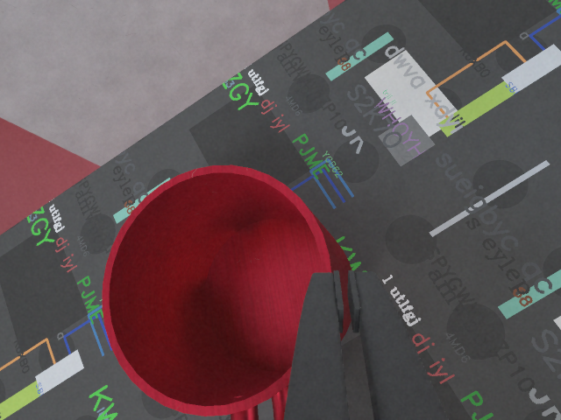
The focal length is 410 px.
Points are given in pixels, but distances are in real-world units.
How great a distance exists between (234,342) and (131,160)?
0.442ft

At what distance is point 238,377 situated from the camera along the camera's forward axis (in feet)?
0.604

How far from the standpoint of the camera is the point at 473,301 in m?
0.194

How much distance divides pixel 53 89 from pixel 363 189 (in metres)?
0.599

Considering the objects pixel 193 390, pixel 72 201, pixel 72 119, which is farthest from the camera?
pixel 72 119

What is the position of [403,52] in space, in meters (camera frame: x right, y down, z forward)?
(0.072, -0.092, 0.234)

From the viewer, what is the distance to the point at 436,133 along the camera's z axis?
0.716ft

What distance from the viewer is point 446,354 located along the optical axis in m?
0.192

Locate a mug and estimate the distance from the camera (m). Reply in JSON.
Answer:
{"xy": [216, 290], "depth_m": 0.227}

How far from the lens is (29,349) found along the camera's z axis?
25.4 centimetres

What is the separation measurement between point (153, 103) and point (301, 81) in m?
0.589

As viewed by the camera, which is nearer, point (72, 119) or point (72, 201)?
point (72, 201)

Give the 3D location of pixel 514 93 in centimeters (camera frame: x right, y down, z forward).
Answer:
(12.4, -6.2, 21.2)

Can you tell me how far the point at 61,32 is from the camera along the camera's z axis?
1.865 ft

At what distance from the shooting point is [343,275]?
165 mm

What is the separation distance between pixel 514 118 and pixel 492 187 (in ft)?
0.130

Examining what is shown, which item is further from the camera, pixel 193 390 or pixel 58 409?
pixel 58 409

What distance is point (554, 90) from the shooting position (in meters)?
0.207
